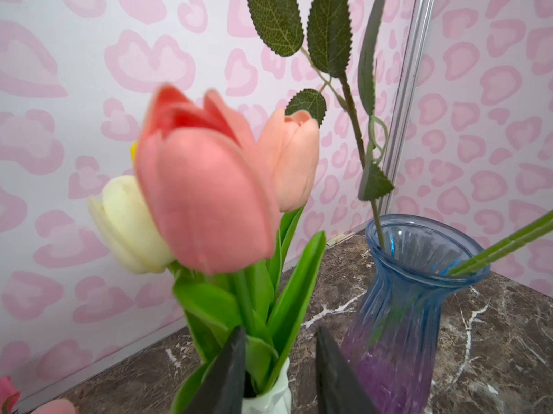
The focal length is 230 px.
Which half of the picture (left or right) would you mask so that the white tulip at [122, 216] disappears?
left
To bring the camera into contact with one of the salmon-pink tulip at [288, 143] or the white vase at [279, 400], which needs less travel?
the salmon-pink tulip
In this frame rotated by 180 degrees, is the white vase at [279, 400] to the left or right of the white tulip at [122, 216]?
left
